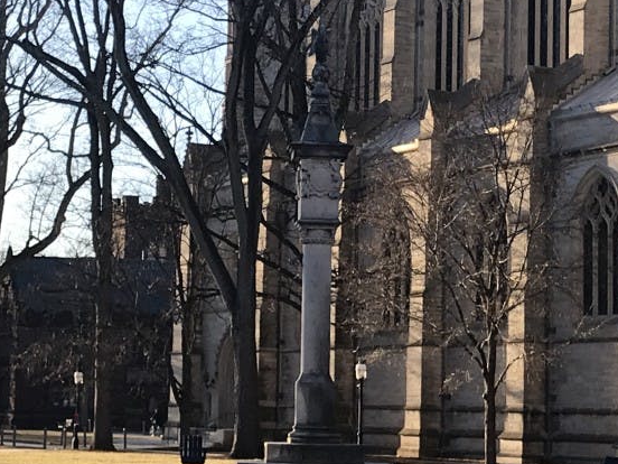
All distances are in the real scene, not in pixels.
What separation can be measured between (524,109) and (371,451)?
10.8m

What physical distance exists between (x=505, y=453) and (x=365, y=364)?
190 inches

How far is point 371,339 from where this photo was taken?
156 feet

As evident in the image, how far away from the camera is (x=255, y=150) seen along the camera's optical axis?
33298mm

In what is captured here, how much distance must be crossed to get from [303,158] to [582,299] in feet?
60.0

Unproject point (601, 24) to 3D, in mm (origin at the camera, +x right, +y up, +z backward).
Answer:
(7459, 5291, -42716)

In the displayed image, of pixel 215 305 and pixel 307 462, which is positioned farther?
pixel 215 305

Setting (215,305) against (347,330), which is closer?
(347,330)

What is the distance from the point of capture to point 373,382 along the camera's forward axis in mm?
47992

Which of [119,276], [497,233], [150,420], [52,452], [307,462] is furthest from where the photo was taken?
[150,420]

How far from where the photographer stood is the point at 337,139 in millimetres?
23343

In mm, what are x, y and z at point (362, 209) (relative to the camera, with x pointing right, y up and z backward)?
(1303, 562, -41148)

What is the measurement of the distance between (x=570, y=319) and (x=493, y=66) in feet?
31.1

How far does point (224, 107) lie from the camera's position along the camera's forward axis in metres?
35.8

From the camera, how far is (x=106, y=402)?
45244 mm

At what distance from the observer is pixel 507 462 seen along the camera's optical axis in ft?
131

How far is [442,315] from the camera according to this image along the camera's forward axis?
43113 millimetres

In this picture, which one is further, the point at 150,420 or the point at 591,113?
the point at 150,420

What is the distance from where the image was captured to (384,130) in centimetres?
5042

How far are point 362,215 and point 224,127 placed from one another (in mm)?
6185

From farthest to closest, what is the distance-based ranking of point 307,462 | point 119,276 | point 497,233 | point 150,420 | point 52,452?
1. point 150,420
2. point 119,276
3. point 52,452
4. point 497,233
5. point 307,462

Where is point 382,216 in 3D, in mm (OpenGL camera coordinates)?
(1722, 355, -39461)

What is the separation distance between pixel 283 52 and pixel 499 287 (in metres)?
6.68
